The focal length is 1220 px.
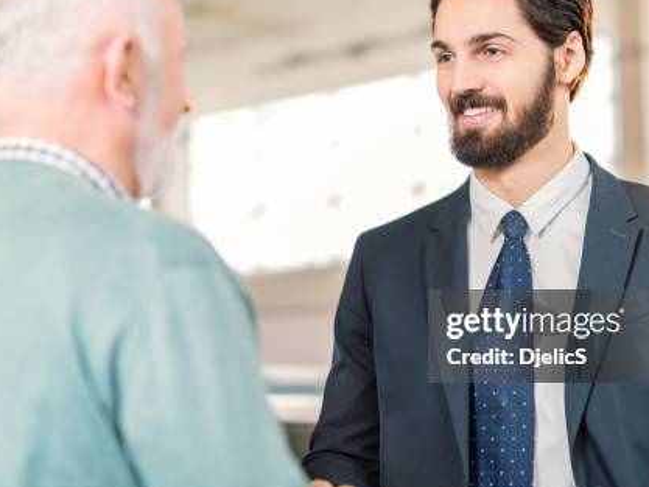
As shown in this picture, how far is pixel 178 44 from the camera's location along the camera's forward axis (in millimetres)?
1285

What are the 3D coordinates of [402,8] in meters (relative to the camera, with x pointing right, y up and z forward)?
(0.87, 2.61, 13.56)

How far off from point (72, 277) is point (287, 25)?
13604mm

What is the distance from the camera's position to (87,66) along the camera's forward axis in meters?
1.21

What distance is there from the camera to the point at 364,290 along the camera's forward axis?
192cm

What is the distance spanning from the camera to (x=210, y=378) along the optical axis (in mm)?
1082

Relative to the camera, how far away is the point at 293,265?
17.0 meters

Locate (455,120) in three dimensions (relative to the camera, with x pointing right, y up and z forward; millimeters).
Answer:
(190, 179, 1777)

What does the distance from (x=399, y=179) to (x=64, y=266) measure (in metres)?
14.0

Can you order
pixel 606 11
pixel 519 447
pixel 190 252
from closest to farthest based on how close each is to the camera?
pixel 190 252, pixel 519 447, pixel 606 11

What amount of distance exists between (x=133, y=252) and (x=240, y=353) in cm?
13

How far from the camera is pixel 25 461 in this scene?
1114 millimetres

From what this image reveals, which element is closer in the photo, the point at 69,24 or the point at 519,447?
the point at 69,24

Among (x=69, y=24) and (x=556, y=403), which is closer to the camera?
(x=69, y=24)

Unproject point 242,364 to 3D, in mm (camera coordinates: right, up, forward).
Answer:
(-75, -110, 1108)

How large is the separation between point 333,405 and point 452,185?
12.6 metres

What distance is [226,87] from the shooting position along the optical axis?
16499 mm

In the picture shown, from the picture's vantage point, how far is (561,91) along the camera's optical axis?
1832 mm

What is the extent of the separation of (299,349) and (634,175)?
179 inches

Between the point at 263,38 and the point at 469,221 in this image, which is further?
the point at 263,38

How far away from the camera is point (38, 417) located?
111 centimetres

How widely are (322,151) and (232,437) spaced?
15.3 meters

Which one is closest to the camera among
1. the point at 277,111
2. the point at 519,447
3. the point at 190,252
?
the point at 190,252
